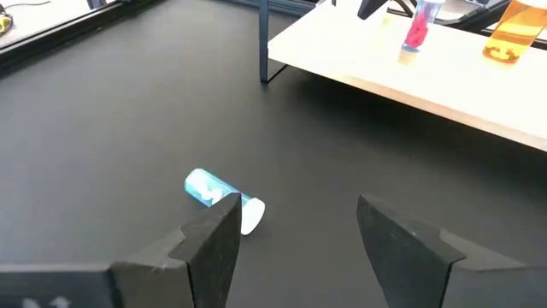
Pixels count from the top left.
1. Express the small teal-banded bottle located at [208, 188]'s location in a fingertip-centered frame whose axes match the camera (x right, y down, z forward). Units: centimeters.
(-6.1, 0.5, 10.1)
